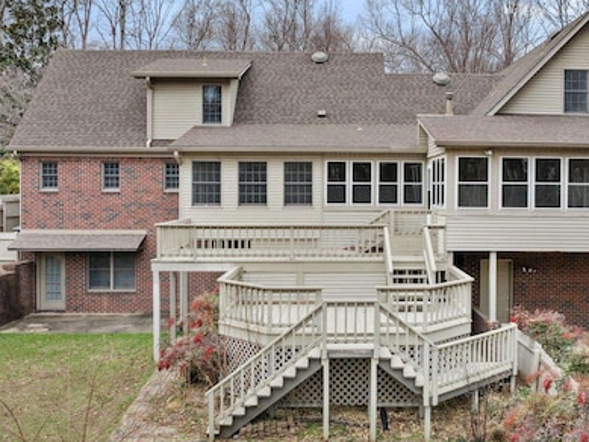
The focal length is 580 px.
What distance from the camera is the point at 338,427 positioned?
10.0 meters

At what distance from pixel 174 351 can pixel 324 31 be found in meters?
33.0

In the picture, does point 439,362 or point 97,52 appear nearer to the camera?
point 439,362

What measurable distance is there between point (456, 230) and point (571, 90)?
5531 millimetres

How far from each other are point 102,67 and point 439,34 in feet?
85.2

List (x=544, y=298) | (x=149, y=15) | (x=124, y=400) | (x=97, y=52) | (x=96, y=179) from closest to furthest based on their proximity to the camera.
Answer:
(x=124, y=400) < (x=544, y=298) < (x=96, y=179) < (x=97, y=52) < (x=149, y=15)

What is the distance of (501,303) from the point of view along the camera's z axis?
16.9 m

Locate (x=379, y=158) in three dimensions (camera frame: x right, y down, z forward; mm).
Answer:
(2564, -1883, 17438)

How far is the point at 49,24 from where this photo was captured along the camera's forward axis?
114 ft

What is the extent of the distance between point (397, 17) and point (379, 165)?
89.5ft

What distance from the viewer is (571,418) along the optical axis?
7.25m

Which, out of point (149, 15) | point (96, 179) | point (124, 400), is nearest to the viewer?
point (124, 400)

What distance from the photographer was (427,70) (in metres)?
39.0

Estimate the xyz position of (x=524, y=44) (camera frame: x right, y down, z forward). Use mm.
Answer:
(16293, -12504, 40213)

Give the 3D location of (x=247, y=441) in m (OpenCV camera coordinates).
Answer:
(-0.76, 3.64, 9.69)

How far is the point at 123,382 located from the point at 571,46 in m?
14.3

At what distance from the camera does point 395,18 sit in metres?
41.2

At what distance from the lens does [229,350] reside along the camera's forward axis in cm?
1159

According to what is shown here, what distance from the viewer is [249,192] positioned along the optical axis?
58.1 feet

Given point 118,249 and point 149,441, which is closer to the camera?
point 149,441

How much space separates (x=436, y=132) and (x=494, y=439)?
813 cm

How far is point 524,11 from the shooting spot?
41080 millimetres
